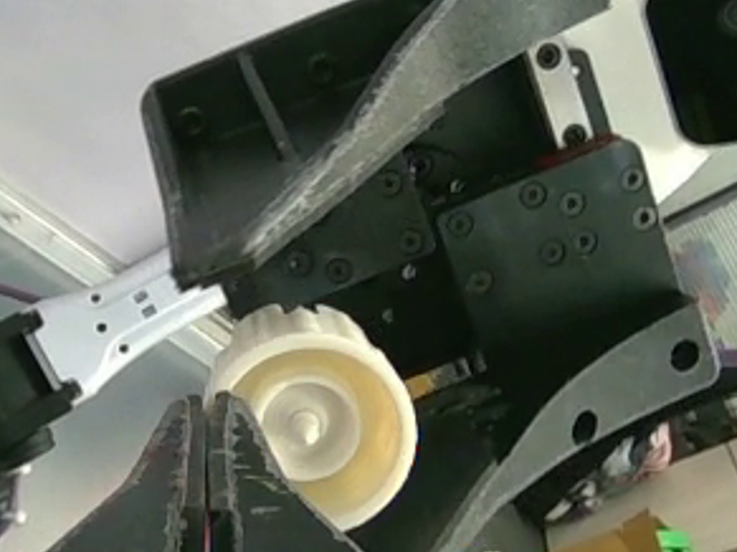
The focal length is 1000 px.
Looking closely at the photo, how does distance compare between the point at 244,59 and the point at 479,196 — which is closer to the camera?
the point at 244,59

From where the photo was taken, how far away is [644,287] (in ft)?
0.810

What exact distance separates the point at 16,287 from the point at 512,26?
68.2 cm

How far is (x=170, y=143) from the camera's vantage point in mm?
200

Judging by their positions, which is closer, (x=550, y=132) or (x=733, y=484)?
(x=550, y=132)

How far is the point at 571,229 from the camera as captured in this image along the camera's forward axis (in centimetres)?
24.1

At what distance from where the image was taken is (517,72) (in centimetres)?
24.0

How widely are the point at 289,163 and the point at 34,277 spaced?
0.733 m

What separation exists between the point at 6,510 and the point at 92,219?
13.13 inches

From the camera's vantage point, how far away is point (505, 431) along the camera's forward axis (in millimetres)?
211

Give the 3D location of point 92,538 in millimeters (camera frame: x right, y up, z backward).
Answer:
(-27, -26, -95)

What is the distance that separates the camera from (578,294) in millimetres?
245

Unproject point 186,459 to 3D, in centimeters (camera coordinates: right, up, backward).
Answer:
(-2.3, -2.3, -12.3)

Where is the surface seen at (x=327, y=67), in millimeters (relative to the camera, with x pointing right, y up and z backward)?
(-9, 45, -213)

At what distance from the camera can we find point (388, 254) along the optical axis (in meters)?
0.235

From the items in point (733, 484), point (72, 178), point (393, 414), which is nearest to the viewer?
point (393, 414)

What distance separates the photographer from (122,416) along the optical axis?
86.6 cm

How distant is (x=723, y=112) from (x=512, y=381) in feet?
0.281

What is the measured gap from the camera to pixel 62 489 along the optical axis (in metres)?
0.747

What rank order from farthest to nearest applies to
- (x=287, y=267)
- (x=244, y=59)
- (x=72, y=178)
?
(x=72, y=178) > (x=287, y=267) > (x=244, y=59)

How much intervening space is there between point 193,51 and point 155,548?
0.760 metres

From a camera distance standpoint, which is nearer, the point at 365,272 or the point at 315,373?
the point at 315,373

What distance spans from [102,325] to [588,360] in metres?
0.397
